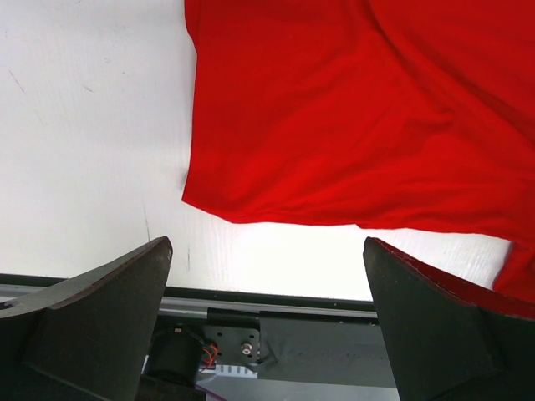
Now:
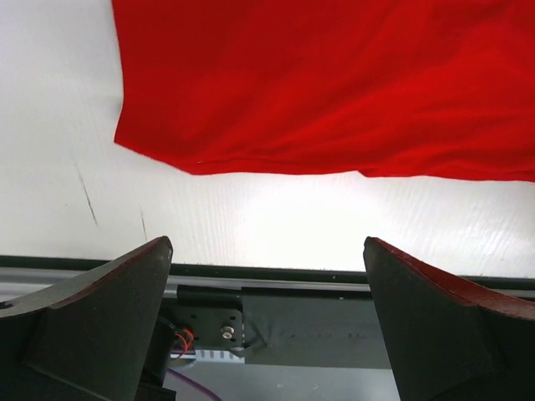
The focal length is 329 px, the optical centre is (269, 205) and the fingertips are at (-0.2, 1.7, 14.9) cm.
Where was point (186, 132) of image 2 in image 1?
[233, 194]
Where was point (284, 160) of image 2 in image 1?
[302, 215]
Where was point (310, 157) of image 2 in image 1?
[321, 213]
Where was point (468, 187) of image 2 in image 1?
[438, 237]
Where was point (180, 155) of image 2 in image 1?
[226, 210]
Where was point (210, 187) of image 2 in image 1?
[243, 232]
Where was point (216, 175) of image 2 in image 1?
[250, 224]
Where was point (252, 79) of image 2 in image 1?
[283, 159]
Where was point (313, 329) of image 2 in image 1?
[317, 348]
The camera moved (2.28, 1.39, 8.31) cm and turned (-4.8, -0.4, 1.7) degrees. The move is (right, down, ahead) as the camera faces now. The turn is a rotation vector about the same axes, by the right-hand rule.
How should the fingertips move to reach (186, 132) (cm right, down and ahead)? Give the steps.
Same point in image 1: (233, 194)
Lens distortion: small
Without the rotation = (233, 194) rotated by (4.8, 0.4, -1.7) degrees = (234, 167)
Parallax in x = 234 - 186 = 48 px
Pixels from centre = 234 - 269 = -35 px
Depth = (focal length * move right - pixels from centre * move ahead) / parallax = (329 * 2.28 - (-35) * 8.31) / 48 = (750.12 - (-290.85)) / 48 = 1040.97 / 48 = 21.7 cm
Right of the camera = (x - centre x) * depth / focal length = (186 - 269) * 21.7 / 329 = -5.5 cm
Down from the camera = (y - centre y) * depth / focal length = (132 - 205) * 21.7 / 329 = -4.8 cm
From the fingertips = (right, down, depth) - fingertips = (-5.5, -4.8, 21.7) - (-0.2, 1.7, 14.9) = (-5.3, -6.5, 6.8) cm
Between the fingers? no
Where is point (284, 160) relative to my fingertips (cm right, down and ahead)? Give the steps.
Same point in image 1: (302, 215)
Lens distortion: small
Without the rotation = (302, 215) rotated by (4.8, 0.4, -1.7) degrees = (304, 186)
Parallax in y = 186 - 160 = 26 px
Pixels from centre = 186 - 205 = -19 px
Depth = (focal length * move down - pixels from centre * move ahead) / parallax = (329 * 1.39 - (-19) * 8.31) / 26 = (457.31 - (-157.89)) / 26 = 615.2 / 26 = 23.7 cm
Right of the camera = (x - centre x) * depth / focal length = (284 - 269) * 23.7 / 329 = 1.1 cm
Down from the camera = (y - centre y) * depth / focal length = (160 - 205) * 23.7 / 329 = -3.2 cm
From the fingertips = (right, down, depth) - fingertips = (1.1, -3.2, 23.7) - (-0.2, 1.7, 14.9) = (1.3, -4.9, 8.8) cm
Between the fingers? no
